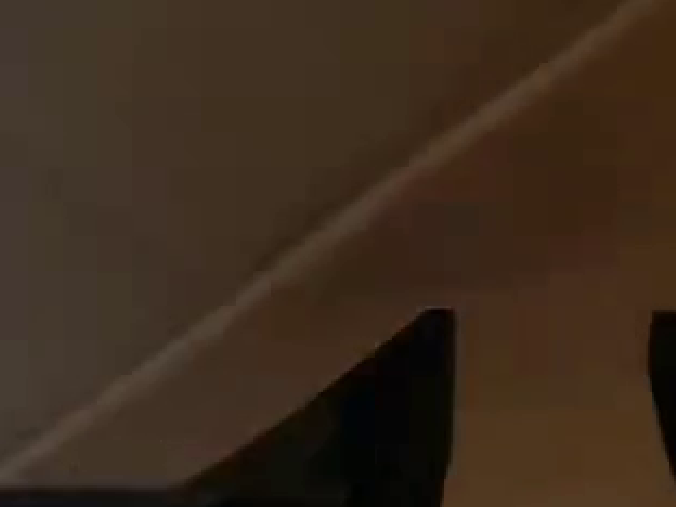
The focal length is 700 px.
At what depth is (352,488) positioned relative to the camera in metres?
0.061

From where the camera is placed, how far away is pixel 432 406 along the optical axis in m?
0.085

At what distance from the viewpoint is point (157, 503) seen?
0.037 meters

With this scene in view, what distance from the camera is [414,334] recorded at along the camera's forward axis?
0.305 ft

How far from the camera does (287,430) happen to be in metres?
0.070
